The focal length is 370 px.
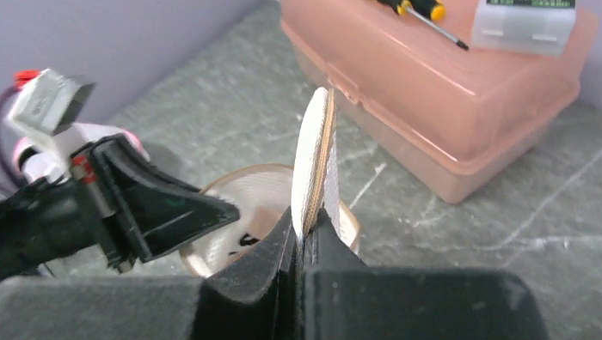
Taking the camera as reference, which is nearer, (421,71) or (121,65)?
(421,71)

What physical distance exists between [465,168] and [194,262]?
30.3 centimetres

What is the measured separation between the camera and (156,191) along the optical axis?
0.30 metres

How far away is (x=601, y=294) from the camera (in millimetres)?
409

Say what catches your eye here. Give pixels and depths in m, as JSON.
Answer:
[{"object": "lid", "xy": [314, 158], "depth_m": 0.120}]

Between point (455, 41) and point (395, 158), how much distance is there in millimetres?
216

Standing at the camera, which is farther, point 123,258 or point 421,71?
point 421,71

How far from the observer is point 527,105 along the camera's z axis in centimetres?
39.3

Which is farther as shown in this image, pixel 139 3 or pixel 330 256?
pixel 139 3

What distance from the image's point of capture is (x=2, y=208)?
284mm

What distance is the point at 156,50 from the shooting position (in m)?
0.78

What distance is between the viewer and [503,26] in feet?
1.12

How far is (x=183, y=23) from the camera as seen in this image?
31.54 inches

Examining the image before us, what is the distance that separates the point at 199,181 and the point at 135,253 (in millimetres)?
316

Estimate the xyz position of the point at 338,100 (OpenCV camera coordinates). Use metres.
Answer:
(0.062, -0.114, 0.615)

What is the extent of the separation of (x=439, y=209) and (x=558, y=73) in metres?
0.22

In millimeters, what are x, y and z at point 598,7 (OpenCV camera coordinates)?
(401, -220, 476)

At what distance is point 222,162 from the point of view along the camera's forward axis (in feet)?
2.07
